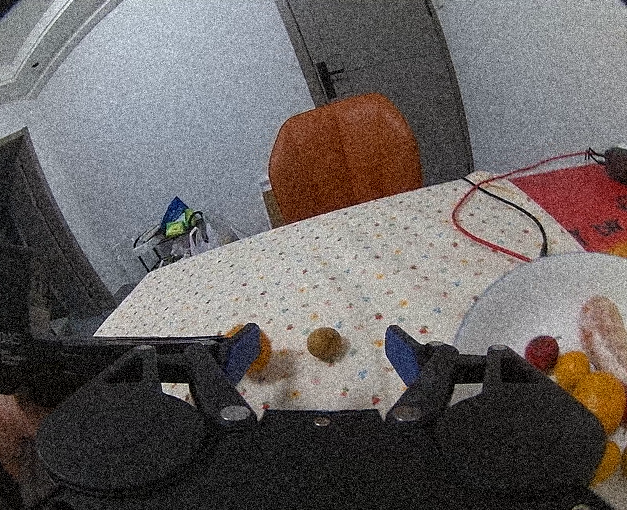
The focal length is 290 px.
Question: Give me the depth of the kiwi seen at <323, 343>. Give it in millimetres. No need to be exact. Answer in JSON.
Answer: {"answer_mm": 225}

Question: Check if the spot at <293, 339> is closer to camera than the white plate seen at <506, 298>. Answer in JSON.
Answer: {"answer": false}

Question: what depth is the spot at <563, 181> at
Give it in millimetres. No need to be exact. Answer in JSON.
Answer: {"answer_mm": 331}

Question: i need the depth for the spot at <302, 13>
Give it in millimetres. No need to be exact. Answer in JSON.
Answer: {"answer_mm": 1268}

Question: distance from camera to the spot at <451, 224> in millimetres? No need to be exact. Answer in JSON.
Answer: {"answer_mm": 333}

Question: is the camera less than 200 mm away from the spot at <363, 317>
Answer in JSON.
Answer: {"answer": false}

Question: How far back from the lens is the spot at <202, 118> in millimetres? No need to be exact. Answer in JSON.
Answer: {"answer_mm": 1652}

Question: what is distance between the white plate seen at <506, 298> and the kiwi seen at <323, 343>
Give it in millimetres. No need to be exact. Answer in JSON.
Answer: {"answer_mm": 143}

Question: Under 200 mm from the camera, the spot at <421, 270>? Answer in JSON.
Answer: {"answer": false}

